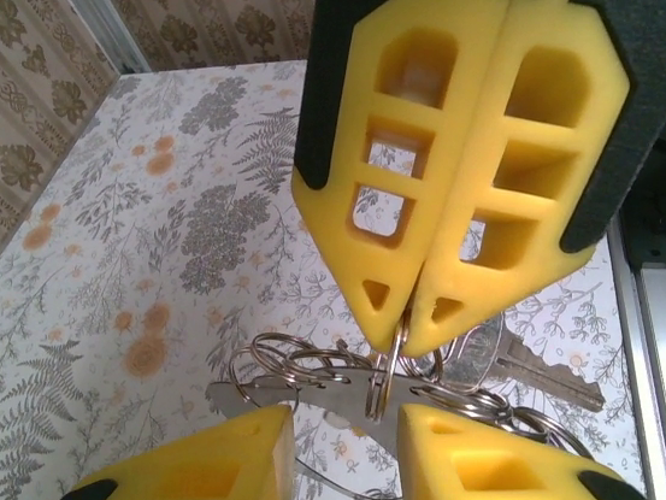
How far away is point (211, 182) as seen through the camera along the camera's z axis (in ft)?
1.950

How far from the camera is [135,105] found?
737mm

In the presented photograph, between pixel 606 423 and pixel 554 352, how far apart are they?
0.207 feet

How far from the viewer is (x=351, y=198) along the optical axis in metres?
0.078

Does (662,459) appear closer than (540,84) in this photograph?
No

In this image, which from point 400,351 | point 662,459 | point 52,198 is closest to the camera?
point 400,351

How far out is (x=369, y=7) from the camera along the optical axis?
0.066 m

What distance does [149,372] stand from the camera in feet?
1.494

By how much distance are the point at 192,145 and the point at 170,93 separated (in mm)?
145

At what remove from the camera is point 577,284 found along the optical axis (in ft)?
1.357

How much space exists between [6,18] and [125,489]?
796 mm

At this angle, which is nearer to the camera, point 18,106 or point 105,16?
point 18,106

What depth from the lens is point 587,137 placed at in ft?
0.223

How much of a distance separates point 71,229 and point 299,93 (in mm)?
353

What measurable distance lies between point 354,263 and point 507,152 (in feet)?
0.101

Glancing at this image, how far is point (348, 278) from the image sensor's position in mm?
83

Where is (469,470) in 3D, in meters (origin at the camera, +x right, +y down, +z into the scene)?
(0.021, 0.034, 0.072)

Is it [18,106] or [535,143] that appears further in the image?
[18,106]

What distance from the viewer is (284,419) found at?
0.277 ft

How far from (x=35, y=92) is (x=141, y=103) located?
145mm

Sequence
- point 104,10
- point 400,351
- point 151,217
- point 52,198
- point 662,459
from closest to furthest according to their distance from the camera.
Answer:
point 400,351
point 662,459
point 151,217
point 52,198
point 104,10

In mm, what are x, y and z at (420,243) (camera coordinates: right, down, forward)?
(15, -1, 78)

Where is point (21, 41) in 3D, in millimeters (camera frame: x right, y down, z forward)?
(-441, -295, 663)
